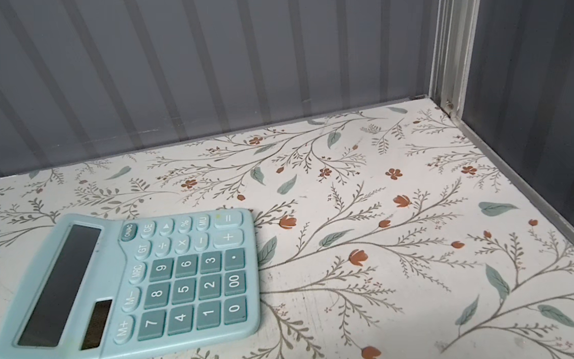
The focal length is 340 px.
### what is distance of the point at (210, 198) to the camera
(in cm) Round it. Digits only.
36

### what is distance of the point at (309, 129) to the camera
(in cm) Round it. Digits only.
43

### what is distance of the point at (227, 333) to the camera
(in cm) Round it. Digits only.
22

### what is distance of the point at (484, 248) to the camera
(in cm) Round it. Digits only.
24

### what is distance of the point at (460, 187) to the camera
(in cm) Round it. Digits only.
30

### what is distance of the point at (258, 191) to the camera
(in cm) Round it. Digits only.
35

